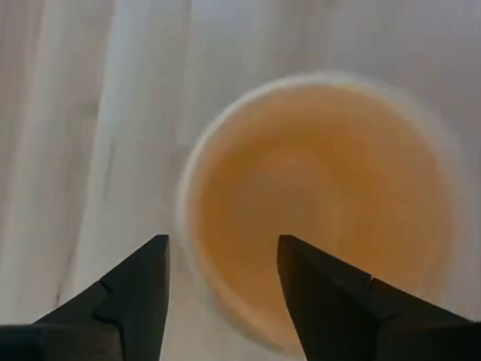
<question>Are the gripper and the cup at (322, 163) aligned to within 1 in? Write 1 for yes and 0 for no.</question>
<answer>0</answer>
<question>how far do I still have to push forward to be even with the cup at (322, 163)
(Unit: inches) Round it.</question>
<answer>The approach depth from the fingertips to the cup at (322, 163) is about 2 in.</answer>
